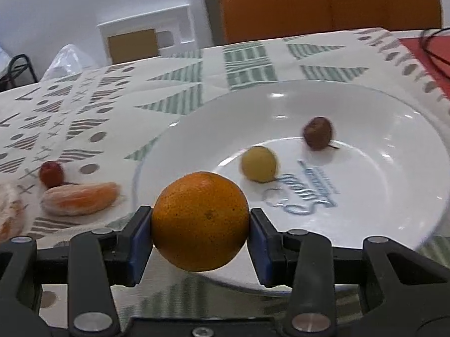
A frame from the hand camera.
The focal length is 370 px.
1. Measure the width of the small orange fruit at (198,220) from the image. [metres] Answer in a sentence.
It's about 0.033 m across.
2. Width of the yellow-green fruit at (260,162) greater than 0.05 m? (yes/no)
no
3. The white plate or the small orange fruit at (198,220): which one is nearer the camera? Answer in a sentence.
Pretty sure it's the small orange fruit.
